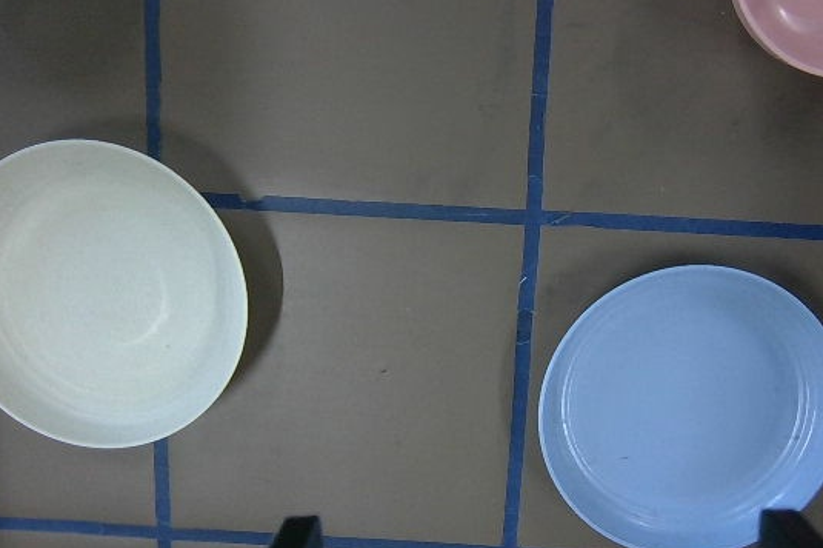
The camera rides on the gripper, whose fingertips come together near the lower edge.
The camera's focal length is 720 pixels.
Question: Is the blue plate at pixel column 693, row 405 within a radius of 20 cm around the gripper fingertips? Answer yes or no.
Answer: No.

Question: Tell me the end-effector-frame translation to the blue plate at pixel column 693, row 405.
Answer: Right by 13.0 cm / down by 7.0 cm / forward by 32.2 cm.

